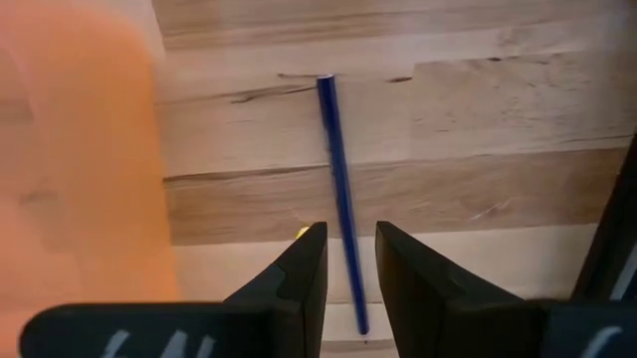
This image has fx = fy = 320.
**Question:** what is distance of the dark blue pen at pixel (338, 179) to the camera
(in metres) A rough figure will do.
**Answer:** 0.16 m

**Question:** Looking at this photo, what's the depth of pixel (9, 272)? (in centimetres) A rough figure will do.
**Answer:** 19 cm

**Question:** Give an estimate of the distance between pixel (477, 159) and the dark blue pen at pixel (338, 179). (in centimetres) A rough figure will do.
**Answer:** 7 cm

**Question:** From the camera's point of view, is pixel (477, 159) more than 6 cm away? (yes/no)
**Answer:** yes

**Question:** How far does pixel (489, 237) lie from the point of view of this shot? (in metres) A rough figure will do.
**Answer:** 0.17 m

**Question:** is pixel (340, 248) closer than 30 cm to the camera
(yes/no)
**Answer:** yes

